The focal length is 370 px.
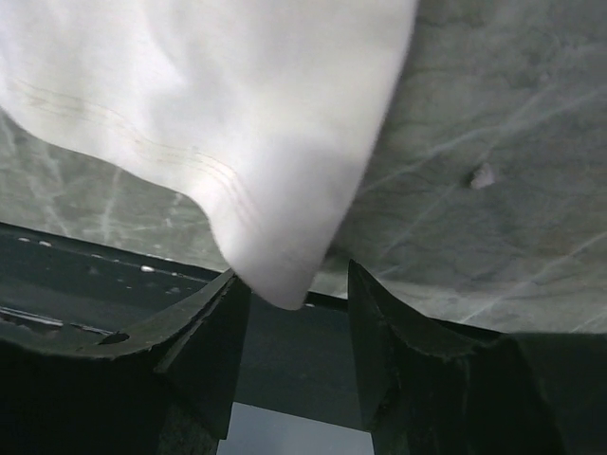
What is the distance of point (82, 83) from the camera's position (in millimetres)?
121

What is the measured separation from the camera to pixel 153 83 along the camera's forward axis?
0.117 meters

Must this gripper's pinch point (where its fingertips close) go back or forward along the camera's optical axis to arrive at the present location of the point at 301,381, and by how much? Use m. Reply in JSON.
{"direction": "forward", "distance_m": 0.067}

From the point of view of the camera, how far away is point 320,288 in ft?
0.544

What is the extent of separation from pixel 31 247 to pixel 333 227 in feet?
0.510

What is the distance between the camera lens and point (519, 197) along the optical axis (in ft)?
0.391

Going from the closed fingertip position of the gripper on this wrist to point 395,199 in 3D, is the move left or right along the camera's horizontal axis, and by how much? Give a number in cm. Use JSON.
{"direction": "right", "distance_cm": 3.4}

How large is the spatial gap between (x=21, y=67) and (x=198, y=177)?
0.066 metres

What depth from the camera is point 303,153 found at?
0.115 meters

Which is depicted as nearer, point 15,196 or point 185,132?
point 185,132

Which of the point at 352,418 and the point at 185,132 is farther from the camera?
the point at 352,418

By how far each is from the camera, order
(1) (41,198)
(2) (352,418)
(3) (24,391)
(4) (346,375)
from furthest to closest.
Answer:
(2) (352,418)
(4) (346,375)
(1) (41,198)
(3) (24,391)

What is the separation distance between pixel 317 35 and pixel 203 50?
0.034 meters

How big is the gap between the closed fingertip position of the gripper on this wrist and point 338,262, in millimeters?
17

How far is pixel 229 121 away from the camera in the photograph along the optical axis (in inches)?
4.64

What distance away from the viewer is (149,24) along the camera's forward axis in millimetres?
105

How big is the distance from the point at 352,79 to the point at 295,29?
0.062 feet

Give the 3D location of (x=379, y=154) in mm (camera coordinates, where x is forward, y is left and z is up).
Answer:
(119, -22, 22)

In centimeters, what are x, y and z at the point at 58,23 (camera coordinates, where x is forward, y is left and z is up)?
(11.0, 7.5, 6.0)

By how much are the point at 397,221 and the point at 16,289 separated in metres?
0.214

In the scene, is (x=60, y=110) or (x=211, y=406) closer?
(x=211, y=406)

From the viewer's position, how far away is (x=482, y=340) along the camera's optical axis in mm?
169

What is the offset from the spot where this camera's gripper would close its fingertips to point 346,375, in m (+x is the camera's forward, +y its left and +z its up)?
(0.055, -0.025, -0.064)

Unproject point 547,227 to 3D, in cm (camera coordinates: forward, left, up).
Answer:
(12.4, -8.0, 0.0)

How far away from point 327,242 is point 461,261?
5.2 centimetres

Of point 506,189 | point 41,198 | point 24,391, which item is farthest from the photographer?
point 41,198

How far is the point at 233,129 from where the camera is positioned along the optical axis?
11.9 cm
